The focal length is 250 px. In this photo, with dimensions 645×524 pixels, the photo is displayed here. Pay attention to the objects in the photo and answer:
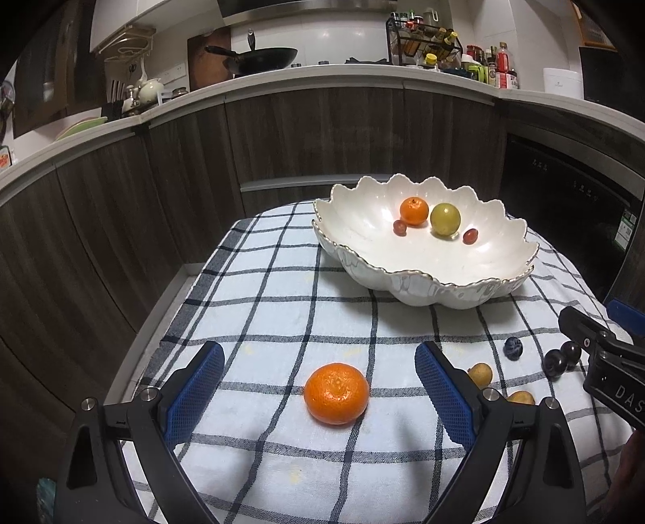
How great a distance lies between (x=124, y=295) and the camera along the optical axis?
2.202 ft

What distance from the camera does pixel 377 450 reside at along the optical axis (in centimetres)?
13.5

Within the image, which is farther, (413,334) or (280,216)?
(280,216)

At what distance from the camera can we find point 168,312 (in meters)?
0.937

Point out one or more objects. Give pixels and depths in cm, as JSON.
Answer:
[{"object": "checked cloth", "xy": [282, 306], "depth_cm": 25.6}, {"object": "green-yellow fruit", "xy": [444, 219], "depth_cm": 31.3}, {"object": "loose mandarin", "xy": [337, 399], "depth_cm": 14.2}, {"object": "white scalloped bowl", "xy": [363, 238], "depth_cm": 33.9}]

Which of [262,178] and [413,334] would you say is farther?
[262,178]

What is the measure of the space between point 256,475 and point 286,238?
30.8cm

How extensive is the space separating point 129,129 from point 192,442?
100.8 centimetres

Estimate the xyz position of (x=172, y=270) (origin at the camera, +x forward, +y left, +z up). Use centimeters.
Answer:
(98.4, 66.6, 1.8)

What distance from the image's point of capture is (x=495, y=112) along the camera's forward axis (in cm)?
57.6

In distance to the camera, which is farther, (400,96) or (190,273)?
(190,273)

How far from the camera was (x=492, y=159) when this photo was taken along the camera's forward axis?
2.269ft

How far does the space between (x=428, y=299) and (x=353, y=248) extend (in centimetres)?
14.0

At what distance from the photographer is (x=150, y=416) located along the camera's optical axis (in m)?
0.054

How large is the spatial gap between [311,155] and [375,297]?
664 millimetres

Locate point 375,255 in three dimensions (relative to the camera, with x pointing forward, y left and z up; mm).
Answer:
(312, -71, 25)

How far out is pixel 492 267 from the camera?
263 mm

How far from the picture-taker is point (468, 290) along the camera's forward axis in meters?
0.171
